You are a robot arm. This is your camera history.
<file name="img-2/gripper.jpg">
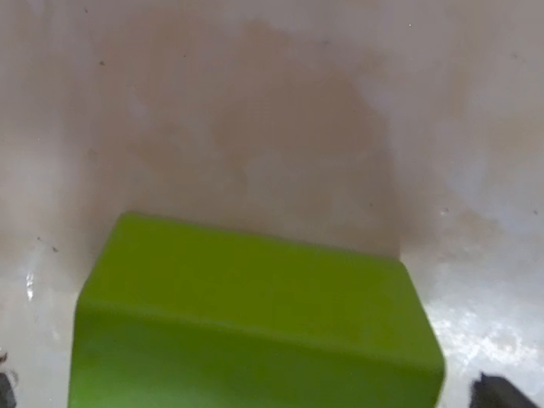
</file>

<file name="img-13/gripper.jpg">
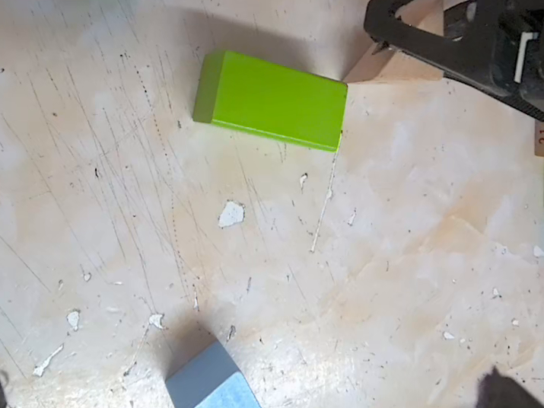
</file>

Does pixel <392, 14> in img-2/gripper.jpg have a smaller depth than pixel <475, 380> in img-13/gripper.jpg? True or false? true
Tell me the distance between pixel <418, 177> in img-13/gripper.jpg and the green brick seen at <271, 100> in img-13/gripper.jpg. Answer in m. 0.113 m
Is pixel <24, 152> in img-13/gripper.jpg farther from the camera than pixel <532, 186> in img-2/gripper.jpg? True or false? true
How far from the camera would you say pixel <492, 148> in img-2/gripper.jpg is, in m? 0.101 m
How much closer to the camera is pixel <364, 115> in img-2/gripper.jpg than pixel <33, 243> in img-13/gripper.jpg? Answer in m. 0.109 m
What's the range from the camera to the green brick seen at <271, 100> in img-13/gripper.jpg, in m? 0.209 m
